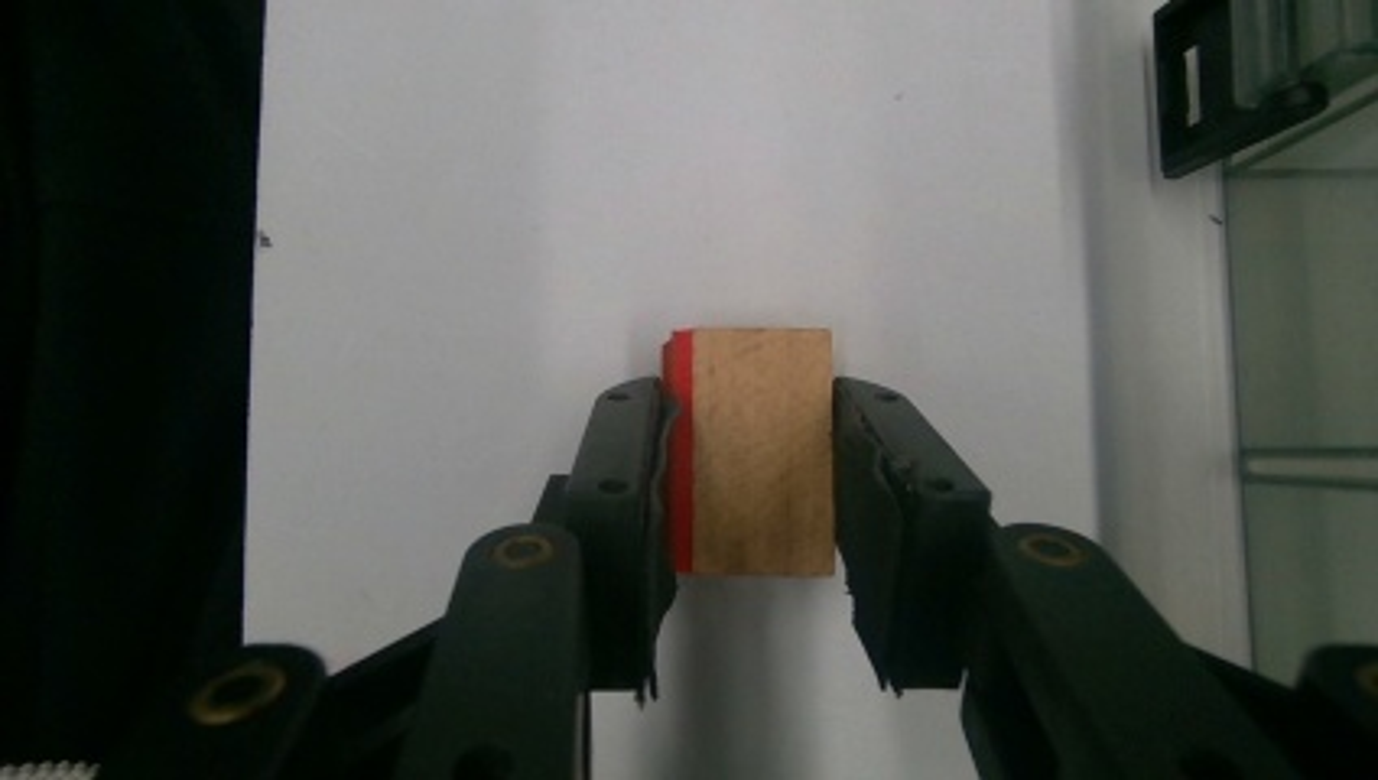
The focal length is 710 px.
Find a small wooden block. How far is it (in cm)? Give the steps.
Position in the image: (755, 446)
Endpoints: (746, 328), (751, 572)
Size in pixels = sqrt((751 - 746)^2 + (572 - 328)^2) = 244 px
Physical size ≈ 3.0 cm
Distance from the camera = focal length * physical size / size in pixels = 710 * 3.0 / 244 = 8.7 cm
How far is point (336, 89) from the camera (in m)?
0.124
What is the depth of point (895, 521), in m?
0.071
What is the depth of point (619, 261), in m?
0.120
